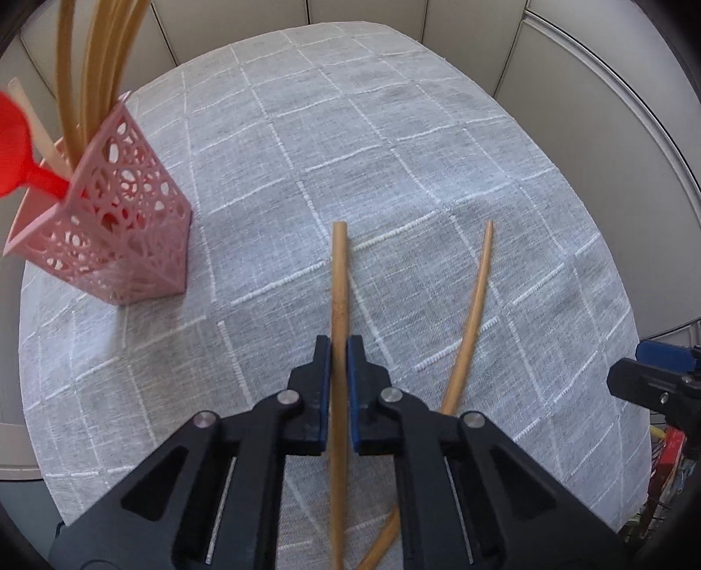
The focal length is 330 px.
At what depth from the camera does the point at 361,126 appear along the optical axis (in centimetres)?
18.1

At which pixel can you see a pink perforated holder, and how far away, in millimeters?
(127, 228), 93 millimeters

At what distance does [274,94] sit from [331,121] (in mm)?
71

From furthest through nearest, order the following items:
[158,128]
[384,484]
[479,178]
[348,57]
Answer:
[348,57]
[158,128]
[479,178]
[384,484]

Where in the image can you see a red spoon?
(17, 166)

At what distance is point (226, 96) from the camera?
8.16 inches

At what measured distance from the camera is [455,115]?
0.186 metres

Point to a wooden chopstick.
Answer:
(339, 281)

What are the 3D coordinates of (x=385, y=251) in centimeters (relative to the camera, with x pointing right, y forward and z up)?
(2.6, 14.3, 1.2)

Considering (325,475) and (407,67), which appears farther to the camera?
(407,67)

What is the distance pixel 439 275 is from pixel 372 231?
4.4cm

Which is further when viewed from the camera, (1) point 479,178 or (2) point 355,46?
(2) point 355,46

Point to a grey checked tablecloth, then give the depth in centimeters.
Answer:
[394, 153], 17.0 centimeters

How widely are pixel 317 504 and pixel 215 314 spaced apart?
11.4cm

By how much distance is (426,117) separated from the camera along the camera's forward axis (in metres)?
0.184

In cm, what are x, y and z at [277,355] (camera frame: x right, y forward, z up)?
(-2.9, 12.6, -3.9)

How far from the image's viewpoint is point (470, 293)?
0.436 ft

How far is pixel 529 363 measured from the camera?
0.118 metres

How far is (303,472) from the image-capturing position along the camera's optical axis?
0.346 ft

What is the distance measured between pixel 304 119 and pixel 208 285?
14.3 cm

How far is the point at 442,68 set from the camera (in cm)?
21.6
